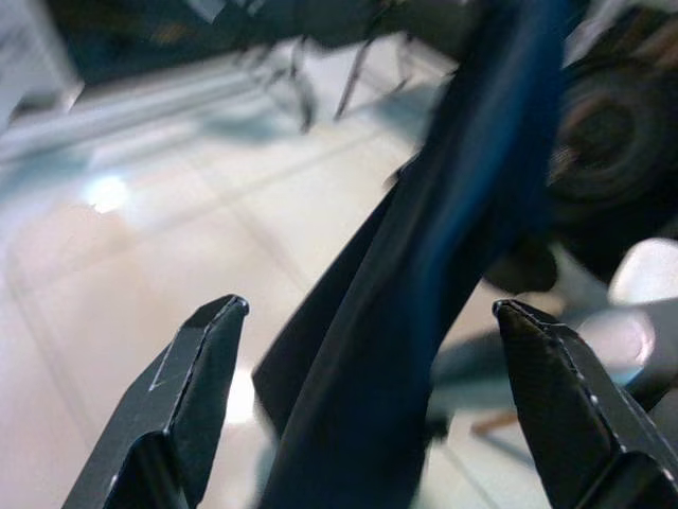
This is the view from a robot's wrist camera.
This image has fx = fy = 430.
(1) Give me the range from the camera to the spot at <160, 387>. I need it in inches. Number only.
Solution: 2.9
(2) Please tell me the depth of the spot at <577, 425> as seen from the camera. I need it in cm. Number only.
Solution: 7.4
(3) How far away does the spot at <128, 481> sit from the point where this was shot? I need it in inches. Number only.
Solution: 2.5
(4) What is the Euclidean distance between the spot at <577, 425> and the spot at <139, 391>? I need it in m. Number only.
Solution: 0.076
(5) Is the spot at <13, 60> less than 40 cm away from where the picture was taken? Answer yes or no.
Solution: no
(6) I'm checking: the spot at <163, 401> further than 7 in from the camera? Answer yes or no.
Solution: no
